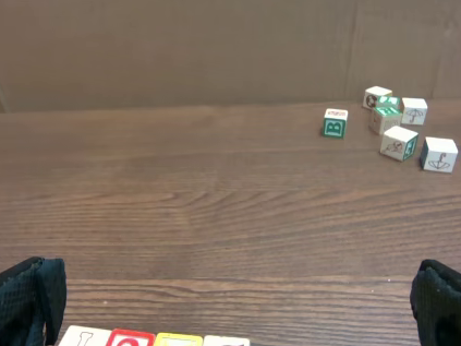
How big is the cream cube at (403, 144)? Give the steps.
Actual size ≈ 4.0 cm
Endpoints: (383, 138), (415, 148)
Apparent size = √((415 - 383)² + (148 - 138)²) = 34 px
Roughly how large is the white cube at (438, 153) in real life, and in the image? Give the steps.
Actual size ≈ 3.7 cm
Endpoints: (437, 170), (440, 139)
Apparent size = √((440 - 437)² + (170 - 139)²) = 31 px
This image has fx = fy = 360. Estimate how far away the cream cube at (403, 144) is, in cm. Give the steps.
Depth = focal length × actual size / apparent size = 360 × 4.0 / 34 = 42.4 cm
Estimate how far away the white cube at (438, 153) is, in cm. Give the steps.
Depth = focal length × actual size / apparent size = 360 × 3.7 / 31 = 43.0 cm
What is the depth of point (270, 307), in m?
0.271
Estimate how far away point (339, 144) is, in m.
0.478
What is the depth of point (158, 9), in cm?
55.5
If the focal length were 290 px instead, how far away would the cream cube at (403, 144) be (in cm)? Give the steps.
Depth = focal length × actual size / apparent size = 290 × 4.0 / 34 = 34.1 cm
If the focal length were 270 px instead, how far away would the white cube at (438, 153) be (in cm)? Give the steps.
Depth = focal length × actual size / apparent size = 270 × 3.7 / 31 = 32.2 cm
